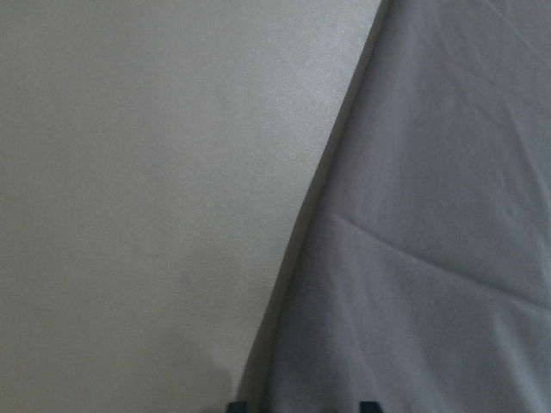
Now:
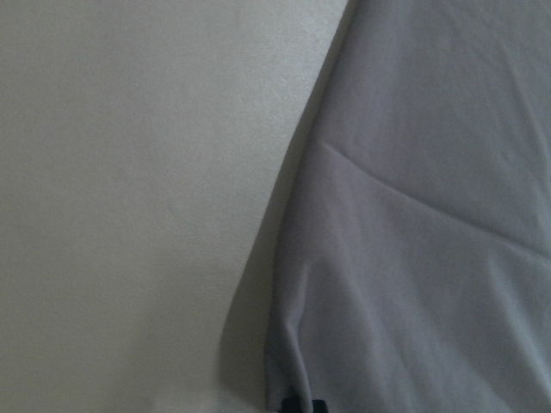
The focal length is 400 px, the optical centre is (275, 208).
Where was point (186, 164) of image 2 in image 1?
[198, 241]
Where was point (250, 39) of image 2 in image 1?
[261, 113]
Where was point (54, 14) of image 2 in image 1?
[72, 102]
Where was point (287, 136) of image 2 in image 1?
[296, 206]
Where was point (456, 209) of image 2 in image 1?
[462, 268]
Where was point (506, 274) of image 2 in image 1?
[512, 331]
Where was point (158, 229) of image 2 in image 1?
[170, 308]
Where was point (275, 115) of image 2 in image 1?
[285, 187]
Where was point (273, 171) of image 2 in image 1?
[282, 242]
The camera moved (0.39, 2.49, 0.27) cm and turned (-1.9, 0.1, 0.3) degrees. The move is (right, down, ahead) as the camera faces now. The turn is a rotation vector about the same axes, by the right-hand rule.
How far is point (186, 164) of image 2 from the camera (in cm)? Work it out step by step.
Match in image 1: (198, 241)
Lens distortion: small
With the camera's turn undone = (198, 241) rotated by (1.9, -0.1, -0.3) degrees = (198, 228)
Disparity in y = 228 − 164 = 64 px
Pixels from centre = 228 − 208 = 20 px
Depth = (focal length × move down − pixels from centre × move ahead) ÷ disparity = (400 × 2.49 − 20 × 0.27) ÷ 64 = (996 − 5.4) ÷ 64 = 990.6 ÷ 64 = 15.5 cm
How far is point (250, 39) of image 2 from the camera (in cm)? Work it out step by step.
Match in image 1: (261, 113)
Lens distortion: small
With the camera's turn undone = (261, 113) rotated by (1.9, -0.1, -0.3) degrees = (260, 99)
Disparity in y = 99 − 39 = 60 px
Pixels from centre = 99 − 208 = -109 px
Depth = (focal length × move down − pixels from centre × move ahead) ÷ disparity = (400 × 2.49 − (-109) × 0.27) ÷ 60 = (996 − (-29.43)) ÷ 60 = 1025.43 ÷ 60 = 17.1 cm
